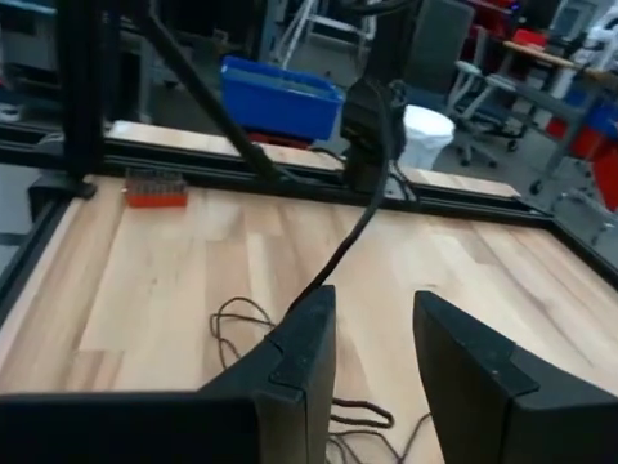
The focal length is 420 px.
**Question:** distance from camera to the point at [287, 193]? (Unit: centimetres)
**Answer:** Around 57.9 cm.

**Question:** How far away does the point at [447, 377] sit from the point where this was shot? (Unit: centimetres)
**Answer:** 7.8 cm from the camera.

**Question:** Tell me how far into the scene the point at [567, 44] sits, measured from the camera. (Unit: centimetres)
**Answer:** About 326.9 cm from the camera.

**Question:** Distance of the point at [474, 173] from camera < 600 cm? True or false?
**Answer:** True

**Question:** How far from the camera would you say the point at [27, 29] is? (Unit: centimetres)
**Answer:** Its depth is about 203.9 cm.

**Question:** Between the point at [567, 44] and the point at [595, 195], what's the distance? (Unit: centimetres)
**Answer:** It's about 133.6 cm.

